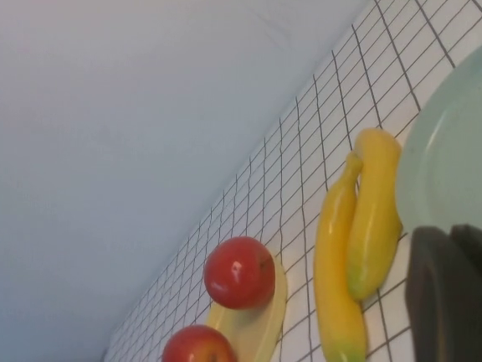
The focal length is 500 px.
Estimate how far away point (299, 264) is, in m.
0.553
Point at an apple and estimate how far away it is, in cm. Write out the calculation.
Pixel: (197, 343)
Edge pixels: (166, 343), (229, 343)
Apparent size = 229 - 166 = 63 px
Real size ≈ 6.9 cm
Distance from the camera = focal length × real size / apparent size = 500 × 6.9 / 63 = 54.8 cm
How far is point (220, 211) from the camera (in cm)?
87.6
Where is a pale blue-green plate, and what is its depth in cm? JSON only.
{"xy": [461, 173], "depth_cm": 39.5}
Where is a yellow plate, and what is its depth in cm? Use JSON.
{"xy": [253, 330], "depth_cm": 56.8}
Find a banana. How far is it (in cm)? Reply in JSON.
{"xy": [376, 230], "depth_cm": 41.8}
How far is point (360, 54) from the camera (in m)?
0.670
